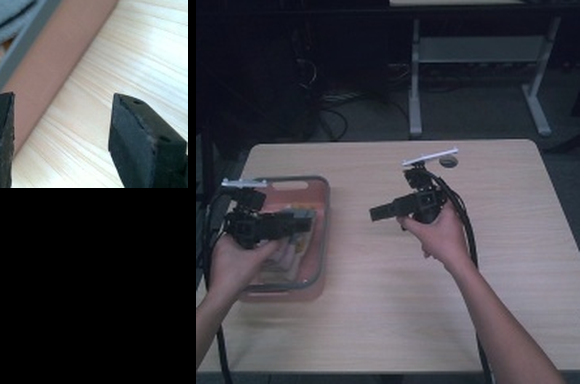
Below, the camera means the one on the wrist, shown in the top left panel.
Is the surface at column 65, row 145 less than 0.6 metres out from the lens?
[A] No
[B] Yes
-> B
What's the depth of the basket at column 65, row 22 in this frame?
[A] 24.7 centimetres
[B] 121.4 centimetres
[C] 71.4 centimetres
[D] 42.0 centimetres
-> A
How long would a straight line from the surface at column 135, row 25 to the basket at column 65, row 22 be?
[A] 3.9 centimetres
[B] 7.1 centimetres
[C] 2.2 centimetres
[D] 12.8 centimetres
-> B
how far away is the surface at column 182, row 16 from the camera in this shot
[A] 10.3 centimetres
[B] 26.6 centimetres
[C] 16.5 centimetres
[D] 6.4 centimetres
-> B
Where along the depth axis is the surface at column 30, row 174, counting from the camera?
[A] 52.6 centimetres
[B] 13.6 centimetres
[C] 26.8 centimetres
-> C
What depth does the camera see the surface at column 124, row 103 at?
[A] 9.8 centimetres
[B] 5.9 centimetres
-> A
